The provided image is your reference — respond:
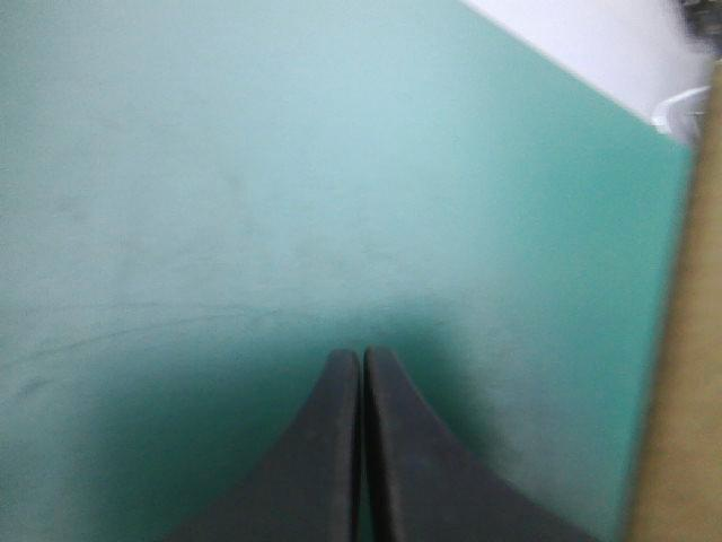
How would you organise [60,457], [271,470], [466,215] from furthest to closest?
1. [466,215]
2. [60,457]
3. [271,470]

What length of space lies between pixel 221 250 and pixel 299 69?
151mm

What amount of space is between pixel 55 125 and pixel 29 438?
149 mm

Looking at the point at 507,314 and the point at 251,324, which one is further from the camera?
the point at 507,314

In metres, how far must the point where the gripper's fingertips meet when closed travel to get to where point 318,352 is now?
0.23

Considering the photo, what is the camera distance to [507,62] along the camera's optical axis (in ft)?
1.88

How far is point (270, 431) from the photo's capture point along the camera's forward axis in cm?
31.0

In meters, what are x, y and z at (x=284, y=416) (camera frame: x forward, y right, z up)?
(0.318, -0.041, -0.098)

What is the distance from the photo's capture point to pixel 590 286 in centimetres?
49.9

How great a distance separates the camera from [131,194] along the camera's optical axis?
298 millimetres

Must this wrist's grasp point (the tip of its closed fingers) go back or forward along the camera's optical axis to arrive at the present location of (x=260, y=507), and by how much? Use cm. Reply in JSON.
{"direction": "back", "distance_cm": 5.6}

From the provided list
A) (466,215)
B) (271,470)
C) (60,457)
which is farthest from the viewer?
(466,215)

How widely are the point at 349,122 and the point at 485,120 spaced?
0.17m

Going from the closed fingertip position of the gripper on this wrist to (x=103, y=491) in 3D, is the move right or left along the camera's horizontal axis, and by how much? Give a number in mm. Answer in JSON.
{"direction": "left", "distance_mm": 115}

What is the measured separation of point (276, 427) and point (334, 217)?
0.462 ft

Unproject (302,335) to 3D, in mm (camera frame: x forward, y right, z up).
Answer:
(339, -33, -56)

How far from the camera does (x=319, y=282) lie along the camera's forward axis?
357mm

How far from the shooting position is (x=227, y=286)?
1.043 feet

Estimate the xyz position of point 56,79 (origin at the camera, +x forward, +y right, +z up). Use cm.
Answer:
(29.0, -15.4, 8.4)

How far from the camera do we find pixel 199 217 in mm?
319

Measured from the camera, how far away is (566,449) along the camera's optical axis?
443 millimetres

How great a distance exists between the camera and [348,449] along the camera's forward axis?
0.08m

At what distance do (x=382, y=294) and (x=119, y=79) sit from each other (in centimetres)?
20.9

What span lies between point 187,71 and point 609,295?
395mm

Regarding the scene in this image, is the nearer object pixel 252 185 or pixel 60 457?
pixel 60 457

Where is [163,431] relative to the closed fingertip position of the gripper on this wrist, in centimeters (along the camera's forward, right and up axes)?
(15.6, -9.6, -6.1)

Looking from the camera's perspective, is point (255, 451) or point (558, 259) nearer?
point (255, 451)
